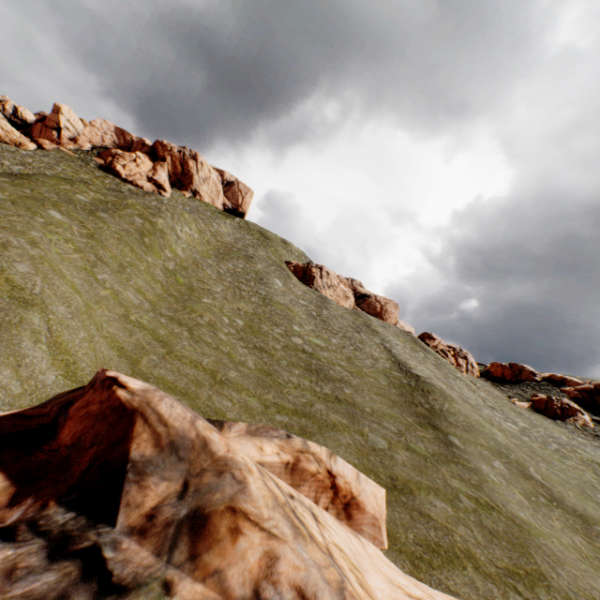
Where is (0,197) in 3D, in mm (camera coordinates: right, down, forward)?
(-17129, -5871, 17156)

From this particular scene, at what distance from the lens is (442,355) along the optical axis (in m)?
49.4

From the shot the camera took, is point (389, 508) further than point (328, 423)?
No

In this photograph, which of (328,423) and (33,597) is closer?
(33,597)

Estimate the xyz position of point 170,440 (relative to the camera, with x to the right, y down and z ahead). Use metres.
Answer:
(-3.06, 3.30, 7.06)

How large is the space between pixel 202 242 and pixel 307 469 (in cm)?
3838

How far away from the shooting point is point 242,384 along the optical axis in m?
17.2

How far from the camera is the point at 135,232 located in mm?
26672

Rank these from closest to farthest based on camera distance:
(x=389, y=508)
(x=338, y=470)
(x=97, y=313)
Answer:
(x=338, y=470)
(x=389, y=508)
(x=97, y=313)

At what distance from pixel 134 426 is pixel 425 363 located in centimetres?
3816

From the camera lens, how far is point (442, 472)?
15.5 meters

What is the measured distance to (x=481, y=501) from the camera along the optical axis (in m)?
14.1

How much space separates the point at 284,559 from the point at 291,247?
77.0 metres

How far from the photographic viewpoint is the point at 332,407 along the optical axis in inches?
739

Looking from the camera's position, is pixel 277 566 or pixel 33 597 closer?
pixel 33 597

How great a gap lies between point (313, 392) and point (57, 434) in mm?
14572

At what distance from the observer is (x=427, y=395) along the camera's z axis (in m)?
25.6

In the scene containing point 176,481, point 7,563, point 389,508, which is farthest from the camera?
point 389,508

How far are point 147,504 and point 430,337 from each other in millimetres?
60459

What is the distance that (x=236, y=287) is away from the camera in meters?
34.3

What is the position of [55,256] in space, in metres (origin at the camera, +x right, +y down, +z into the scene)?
(-12.38, -2.21, 15.21)

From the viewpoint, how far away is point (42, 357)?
1006 cm

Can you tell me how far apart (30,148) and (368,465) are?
2533 inches
